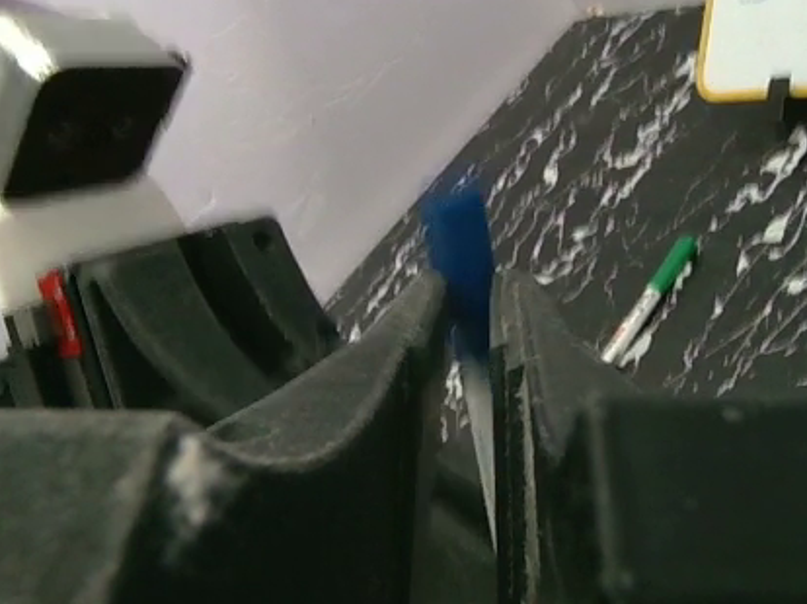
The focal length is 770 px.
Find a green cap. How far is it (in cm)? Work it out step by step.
Location: (681, 254)
Opposite edges: (658, 290), (693, 238)
Size in the image = sqrt((693 - 658)^2 + (290 - 238)^2) = 63 px
True size ≈ 4.0 cm
Distance = focal length * true size / size in the image = 770 * 4.0 / 63 = 48.9 cm
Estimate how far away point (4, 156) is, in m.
0.17
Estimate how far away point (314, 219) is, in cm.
76.7
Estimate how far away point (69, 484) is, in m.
0.03
